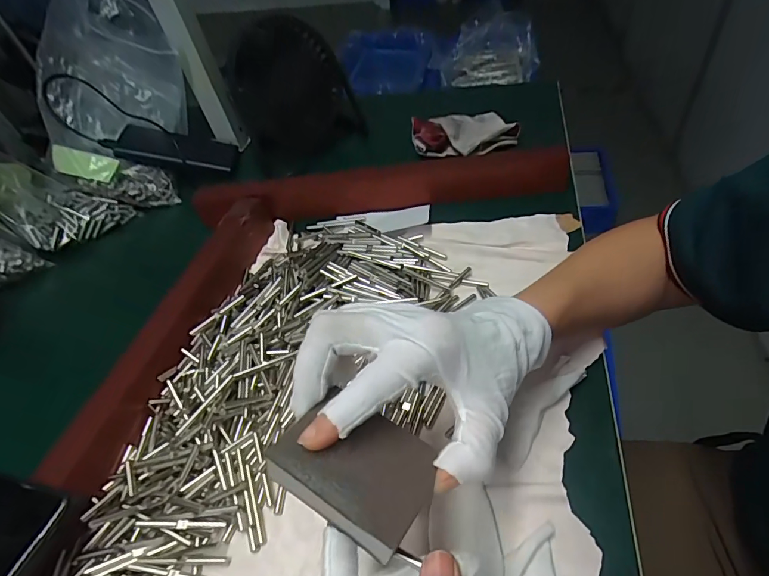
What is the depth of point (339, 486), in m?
0.186
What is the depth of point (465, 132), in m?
0.515
